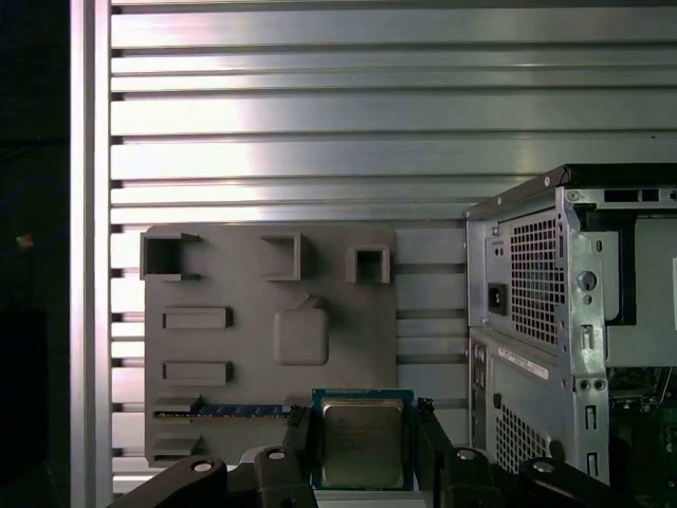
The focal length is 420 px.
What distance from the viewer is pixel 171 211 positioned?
374 millimetres

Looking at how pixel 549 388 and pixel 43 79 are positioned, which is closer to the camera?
pixel 549 388

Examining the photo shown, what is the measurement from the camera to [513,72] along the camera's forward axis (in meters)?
0.375

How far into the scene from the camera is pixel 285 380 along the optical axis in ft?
1.191

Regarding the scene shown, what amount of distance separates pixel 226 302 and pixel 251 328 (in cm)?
3.1

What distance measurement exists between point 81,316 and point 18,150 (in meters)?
1.154

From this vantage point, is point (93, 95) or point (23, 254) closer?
point (93, 95)

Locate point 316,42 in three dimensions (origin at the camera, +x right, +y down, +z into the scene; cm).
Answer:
(-2.0, -19.5, 37.6)

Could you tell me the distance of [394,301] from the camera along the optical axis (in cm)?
36.5

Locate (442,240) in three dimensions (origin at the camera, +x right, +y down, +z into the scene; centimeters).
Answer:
(9.2, -1.6, 37.1)

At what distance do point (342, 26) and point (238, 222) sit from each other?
20.0 centimetres

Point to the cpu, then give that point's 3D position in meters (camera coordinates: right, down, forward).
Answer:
(362, 446), at (0.008, 0.065, 0.146)

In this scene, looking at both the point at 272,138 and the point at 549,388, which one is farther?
the point at 272,138

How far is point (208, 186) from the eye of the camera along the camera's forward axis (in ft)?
1.228

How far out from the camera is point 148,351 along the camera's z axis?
0.363m

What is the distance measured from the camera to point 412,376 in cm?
36.8

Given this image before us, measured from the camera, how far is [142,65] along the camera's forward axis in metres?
0.377

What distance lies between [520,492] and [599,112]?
38.4 centimetres

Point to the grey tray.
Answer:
(270,339)
